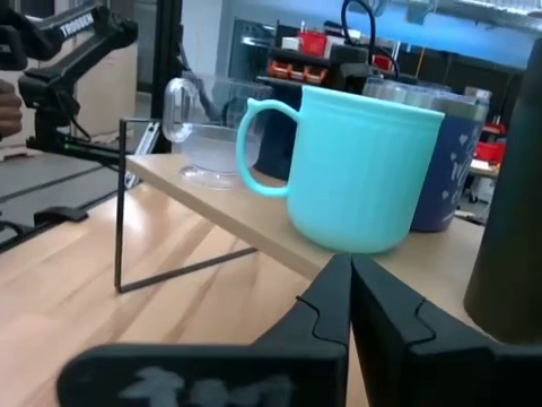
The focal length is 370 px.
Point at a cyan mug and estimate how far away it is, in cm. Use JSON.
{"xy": [361, 170], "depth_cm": 19.5}
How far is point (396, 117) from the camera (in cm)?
18.5
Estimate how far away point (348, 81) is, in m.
0.529
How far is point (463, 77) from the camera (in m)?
4.752
